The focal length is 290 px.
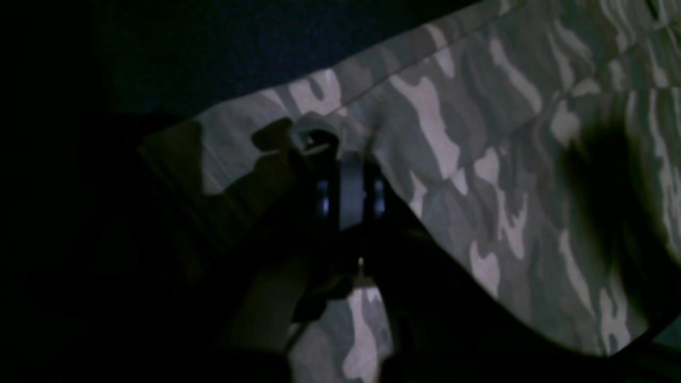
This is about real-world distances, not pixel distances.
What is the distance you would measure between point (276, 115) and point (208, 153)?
0.035 metres

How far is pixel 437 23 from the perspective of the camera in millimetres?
149

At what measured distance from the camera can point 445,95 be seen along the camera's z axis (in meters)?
0.148

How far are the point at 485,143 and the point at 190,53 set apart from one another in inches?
6.01

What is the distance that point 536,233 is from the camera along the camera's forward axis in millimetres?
172

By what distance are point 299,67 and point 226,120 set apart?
0.145 ft

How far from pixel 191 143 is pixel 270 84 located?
46 mm

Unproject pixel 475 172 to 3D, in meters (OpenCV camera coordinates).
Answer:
(0.074, -0.013, 0.164)

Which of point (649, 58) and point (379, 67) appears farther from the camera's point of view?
point (649, 58)

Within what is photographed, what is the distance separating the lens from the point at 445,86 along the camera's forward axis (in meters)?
0.149

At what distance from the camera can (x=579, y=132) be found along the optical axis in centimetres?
18.0

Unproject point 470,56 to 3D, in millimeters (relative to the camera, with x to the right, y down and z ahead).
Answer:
(65, -73, 152)

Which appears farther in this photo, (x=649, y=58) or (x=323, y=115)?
(x=649, y=58)

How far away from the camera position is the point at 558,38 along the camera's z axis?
169mm

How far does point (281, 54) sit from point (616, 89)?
22.2cm

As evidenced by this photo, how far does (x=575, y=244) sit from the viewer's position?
0.585 feet

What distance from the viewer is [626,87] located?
0.650 ft

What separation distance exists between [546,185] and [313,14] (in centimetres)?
16.5

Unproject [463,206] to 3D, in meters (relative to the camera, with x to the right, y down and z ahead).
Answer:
(0.065, 0.007, 0.161)

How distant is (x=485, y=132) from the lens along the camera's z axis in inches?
6.07

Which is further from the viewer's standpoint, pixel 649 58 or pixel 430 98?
pixel 649 58
